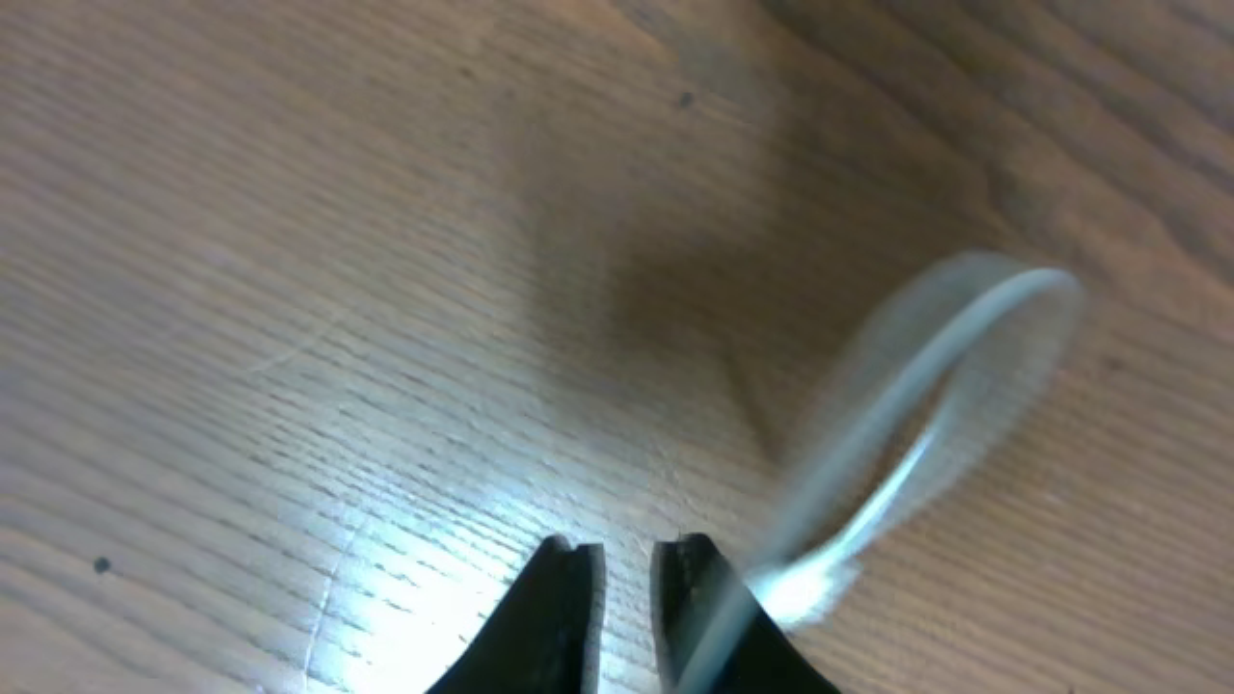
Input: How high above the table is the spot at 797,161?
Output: Around 0.0 cm.
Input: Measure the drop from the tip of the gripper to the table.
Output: Around 5.2 cm.
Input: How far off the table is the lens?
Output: Around 14.4 cm.
